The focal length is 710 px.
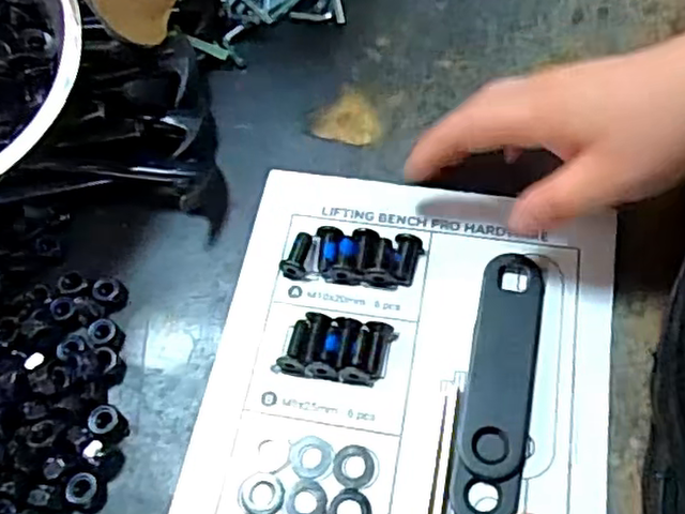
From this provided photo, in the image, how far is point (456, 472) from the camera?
1.047ft

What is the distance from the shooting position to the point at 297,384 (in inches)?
13.64

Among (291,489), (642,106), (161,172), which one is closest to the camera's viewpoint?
(642,106)

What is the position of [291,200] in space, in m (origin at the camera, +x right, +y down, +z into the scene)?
(-0.029, -0.032, 0.396)

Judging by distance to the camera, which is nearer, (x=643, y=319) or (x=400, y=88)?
(x=643, y=319)

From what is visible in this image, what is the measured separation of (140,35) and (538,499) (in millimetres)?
333

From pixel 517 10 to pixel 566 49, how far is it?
0.147ft

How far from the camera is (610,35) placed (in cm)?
44.4

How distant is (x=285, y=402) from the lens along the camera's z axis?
0.343 m

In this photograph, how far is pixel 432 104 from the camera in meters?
0.429

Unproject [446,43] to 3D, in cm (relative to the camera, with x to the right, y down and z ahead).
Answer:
(6.7, -13.7, 45.3)

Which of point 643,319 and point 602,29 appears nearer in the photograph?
point 643,319

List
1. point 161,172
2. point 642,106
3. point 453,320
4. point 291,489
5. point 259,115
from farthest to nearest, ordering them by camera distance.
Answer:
point 259,115 > point 161,172 > point 453,320 > point 291,489 > point 642,106

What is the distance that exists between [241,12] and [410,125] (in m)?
0.142

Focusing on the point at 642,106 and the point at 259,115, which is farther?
the point at 259,115

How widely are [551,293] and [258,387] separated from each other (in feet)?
0.505

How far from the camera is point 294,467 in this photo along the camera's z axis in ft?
1.074

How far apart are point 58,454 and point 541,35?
0.368 meters

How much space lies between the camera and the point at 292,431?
13.21 inches

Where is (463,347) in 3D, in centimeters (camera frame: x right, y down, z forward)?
(6.0, 4.5, 34.9)

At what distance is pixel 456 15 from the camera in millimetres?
464

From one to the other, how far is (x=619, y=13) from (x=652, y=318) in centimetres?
21.4

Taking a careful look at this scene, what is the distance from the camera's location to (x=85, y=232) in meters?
0.399
